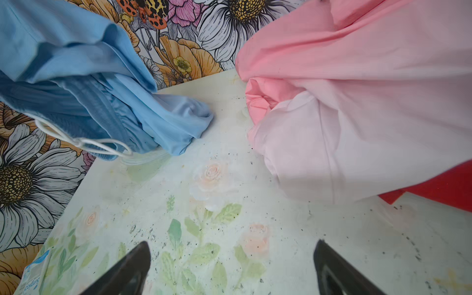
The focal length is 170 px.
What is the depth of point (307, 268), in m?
0.211
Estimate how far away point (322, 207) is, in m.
0.236
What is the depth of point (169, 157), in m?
0.433
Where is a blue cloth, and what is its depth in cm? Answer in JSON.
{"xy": [76, 77], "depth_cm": 27.9}
